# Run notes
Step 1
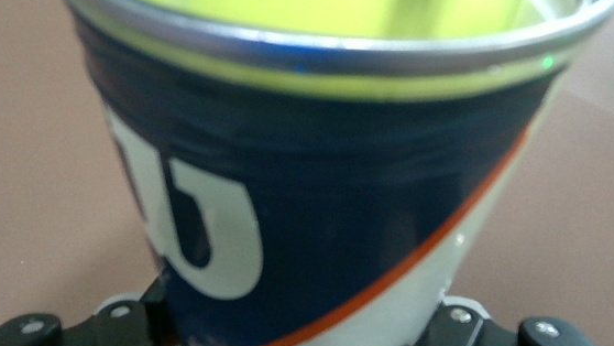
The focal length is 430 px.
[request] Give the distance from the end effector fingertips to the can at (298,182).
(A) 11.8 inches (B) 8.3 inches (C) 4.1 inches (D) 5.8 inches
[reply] C
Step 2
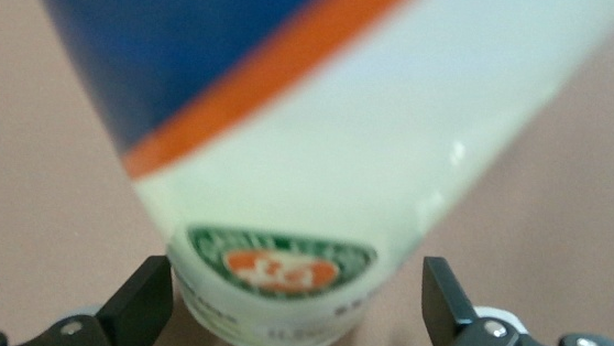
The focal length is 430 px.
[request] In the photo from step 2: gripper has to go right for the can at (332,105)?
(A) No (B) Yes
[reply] B
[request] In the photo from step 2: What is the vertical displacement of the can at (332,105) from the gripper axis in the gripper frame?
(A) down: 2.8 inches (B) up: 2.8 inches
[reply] B
